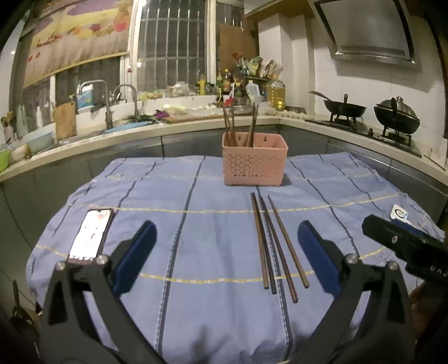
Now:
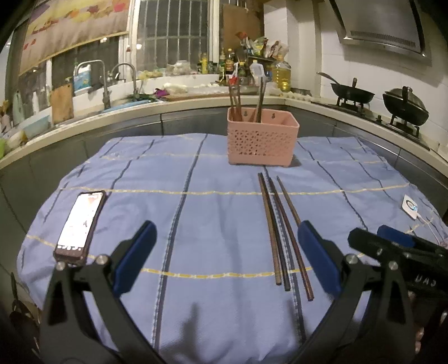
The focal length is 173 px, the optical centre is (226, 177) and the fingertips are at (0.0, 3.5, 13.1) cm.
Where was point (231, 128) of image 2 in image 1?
[225, 152]
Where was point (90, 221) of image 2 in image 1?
[100, 235]
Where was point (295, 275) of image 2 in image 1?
[281, 281]
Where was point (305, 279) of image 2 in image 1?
[290, 284]
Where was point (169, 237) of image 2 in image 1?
[172, 249]
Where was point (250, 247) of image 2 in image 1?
[242, 258]
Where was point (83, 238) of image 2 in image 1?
[95, 250]
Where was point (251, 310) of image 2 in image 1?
[243, 310]
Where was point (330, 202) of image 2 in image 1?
[318, 216]
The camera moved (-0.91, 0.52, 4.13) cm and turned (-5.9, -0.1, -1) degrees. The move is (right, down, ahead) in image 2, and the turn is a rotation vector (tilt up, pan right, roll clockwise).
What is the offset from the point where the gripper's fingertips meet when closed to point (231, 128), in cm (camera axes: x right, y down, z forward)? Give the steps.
Match in image 1: (225, 152)
Lens distortion: small
Corrected for the turn = (225, 152) rotated by (5.9, 0.1, 1) degrees = (226, 133)
Parallax in x = 226 - 231 = -5 px, too small to triangulate
Depth by eye ≈ 35.3 cm
Right of the camera ≈ 1.0 cm
Down from the camera ≈ -10.3 cm
From the fingertips = (right, down, depth) - fingertips = (1.0, -10.3, 35.3) - (0.0, 3.5, 13.1) = (1.0, -13.8, 22.2) cm
Between the fingers? no
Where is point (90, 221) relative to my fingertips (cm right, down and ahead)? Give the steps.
Match in image 1: (100, 235)
Lens distortion: too large to triangulate
Depth by eye ≈ 21.5 cm
Right of the camera ≈ -22.9 cm
Down from the camera ≈ 7.5 cm
From the fingertips = (right, down, depth) - fingertips = (-22.9, 7.5, 21.5) - (0.0, 3.5, 13.1) = (-22.9, 4.0, 8.4) cm
Between the fingers? no
